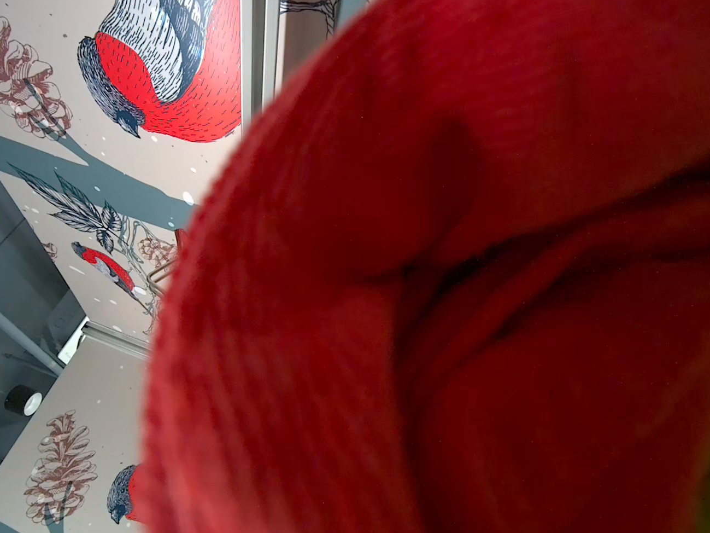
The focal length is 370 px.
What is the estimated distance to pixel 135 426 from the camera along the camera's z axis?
0.904 meters

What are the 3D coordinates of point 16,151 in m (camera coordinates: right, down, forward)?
(-0.562, -0.179, 0.531)

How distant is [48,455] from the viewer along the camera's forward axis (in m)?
0.812

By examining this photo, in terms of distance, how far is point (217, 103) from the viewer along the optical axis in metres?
0.411

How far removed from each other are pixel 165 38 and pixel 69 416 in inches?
38.20

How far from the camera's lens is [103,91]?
423mm

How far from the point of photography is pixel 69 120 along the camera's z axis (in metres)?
0.468

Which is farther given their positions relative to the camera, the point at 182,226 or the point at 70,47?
the point at 182,226

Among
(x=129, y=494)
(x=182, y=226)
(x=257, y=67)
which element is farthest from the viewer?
(x=129, y=494)

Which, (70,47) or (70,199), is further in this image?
(70,199)

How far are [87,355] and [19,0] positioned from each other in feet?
2.934

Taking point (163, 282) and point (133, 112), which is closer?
point (133, 112)

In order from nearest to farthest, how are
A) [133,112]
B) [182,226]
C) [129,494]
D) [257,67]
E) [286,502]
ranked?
[286,502]
[257,67]
[133,112]
[182,226]
[129,494]

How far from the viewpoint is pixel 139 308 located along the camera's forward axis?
0.859 meters

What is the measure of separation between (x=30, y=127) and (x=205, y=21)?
1.224 feet

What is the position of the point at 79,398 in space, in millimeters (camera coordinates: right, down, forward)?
(-761, 340, 896)

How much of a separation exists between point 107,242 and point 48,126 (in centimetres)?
24.8

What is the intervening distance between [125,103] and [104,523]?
0.899 metres

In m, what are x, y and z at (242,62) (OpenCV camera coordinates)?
(-0.094, -0.156, 0.296)

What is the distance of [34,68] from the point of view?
0.414 metres

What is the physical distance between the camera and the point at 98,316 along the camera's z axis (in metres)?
0.951

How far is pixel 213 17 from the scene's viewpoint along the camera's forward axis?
1.127 ft

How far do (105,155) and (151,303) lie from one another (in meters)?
0.417
